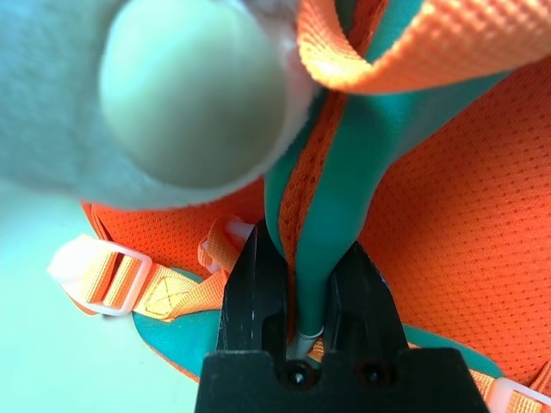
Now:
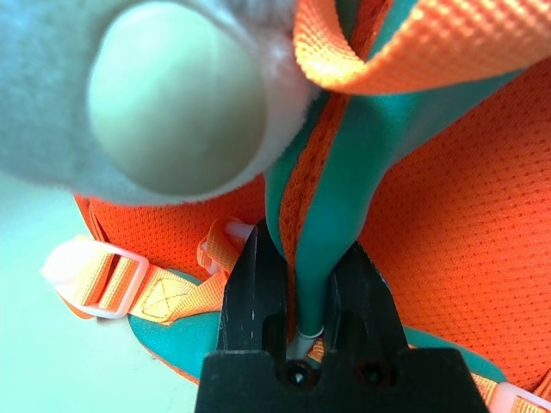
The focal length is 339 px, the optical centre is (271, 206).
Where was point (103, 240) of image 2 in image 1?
[107, 239]
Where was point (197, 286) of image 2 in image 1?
[198, 284]
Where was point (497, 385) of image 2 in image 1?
[494, 380]
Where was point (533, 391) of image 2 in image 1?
[530, 385]
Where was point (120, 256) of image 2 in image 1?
[123, 255]
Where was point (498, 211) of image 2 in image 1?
[495, 208]
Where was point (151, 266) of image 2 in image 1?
[155, 264]
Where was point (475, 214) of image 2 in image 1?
[472, 212]
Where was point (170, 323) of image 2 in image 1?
[171, 320]
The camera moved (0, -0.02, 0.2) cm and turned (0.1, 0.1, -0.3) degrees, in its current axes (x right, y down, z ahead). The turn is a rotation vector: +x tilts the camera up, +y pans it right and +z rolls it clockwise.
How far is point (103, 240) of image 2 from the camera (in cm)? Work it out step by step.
In image 1: (107, 239)
Lens distortion: small
With the camera's turn undone = (107, 239) rotated by (-0.1, -0.1, 0.3) degrees = (106, 239)
Parallax in x = 106 − 103 = 3 px, too small to triangulate
Depth by eye ≈ 14.4 cm
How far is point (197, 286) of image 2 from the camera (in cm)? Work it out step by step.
In image 1: (198, 284)
Lens distortion: small
With the camera's turn undone = (198, 284) rotated by (-0.1, -0.1, 0.3) degrees = (197, 284)
Parallax in y = 284 − 286 = -2 px, too small to triangulate
Depth by eye ≈ 13.8 cm
